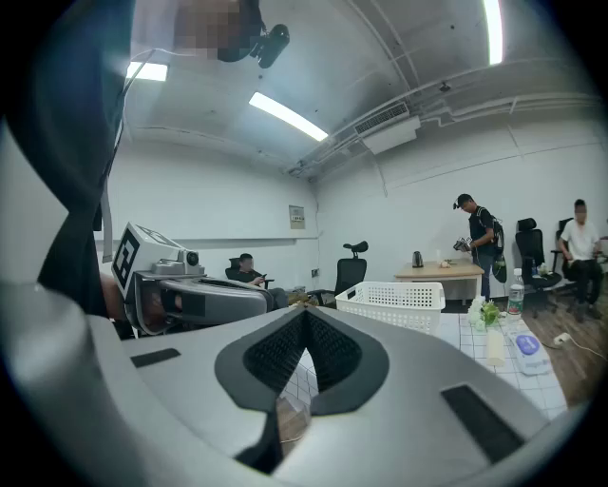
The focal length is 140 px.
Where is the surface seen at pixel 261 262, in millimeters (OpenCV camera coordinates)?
(-900, 465, 2703)

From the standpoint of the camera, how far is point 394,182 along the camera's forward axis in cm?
238.3

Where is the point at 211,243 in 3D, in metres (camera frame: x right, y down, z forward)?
(-1.599, 0.094, 2.113)

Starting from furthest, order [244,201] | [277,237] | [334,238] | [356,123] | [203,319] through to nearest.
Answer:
[334,238] → [277,237] → [244,201] → [356,123] → [203,319]

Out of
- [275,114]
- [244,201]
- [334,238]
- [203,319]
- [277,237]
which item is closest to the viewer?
[203,319]

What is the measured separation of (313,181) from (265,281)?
116.09 inches

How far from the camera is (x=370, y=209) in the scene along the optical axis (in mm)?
2782

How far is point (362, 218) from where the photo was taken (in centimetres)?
291.7

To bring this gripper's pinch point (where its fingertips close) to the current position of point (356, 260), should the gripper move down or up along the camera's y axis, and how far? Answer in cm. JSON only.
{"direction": "down", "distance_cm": 20.1}

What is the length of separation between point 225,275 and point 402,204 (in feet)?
11.077

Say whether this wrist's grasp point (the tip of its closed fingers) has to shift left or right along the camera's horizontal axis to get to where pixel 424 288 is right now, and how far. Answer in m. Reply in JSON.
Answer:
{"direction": "right", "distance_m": 0.482}

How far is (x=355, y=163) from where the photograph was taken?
2949 millimetres

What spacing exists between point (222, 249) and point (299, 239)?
174.1 centimetres

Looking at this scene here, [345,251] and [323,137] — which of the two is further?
[345,251]

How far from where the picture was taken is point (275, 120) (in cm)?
194.8

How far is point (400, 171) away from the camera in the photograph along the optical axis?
2288mm

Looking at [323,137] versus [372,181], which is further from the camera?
[372,181]

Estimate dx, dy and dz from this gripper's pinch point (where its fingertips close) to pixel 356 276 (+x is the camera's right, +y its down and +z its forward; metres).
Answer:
(0.556, 0.373, 1.422)

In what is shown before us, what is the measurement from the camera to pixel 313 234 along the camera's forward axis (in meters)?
3.741

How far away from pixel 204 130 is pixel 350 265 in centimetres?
303.7

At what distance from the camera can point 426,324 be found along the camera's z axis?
0.939ft

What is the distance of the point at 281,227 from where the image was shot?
3071 millimetres

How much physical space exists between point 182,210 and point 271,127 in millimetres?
2002

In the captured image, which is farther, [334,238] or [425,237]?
[334,238]

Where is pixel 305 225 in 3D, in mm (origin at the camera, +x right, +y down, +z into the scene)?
(-57, -312, 3567)

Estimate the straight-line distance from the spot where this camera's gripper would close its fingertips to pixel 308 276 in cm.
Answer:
347.1

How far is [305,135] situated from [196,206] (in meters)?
2.320
